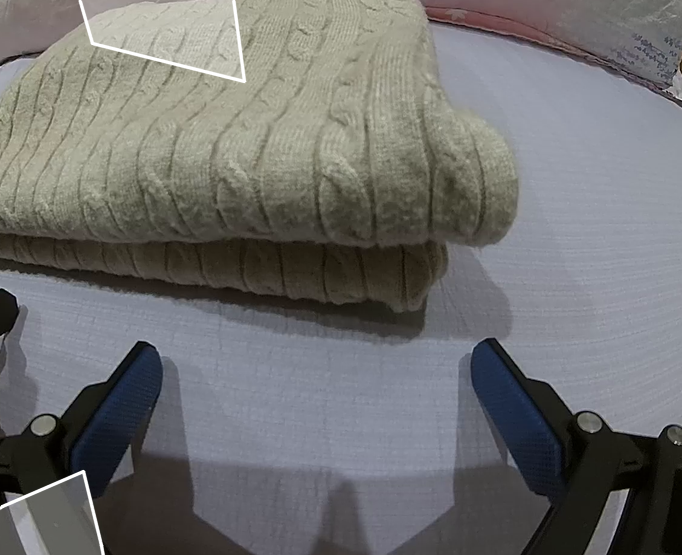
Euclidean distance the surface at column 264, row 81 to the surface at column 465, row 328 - 11 cm
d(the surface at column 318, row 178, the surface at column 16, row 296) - 15 cm
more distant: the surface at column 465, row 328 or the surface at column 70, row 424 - the surface at column 465, row 328
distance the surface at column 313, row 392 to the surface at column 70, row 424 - 7 cm
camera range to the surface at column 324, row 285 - 12 cm
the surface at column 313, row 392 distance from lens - 11 cm
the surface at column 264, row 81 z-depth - 12 cm
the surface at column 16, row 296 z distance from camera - 12 cm
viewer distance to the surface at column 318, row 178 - 8 cm
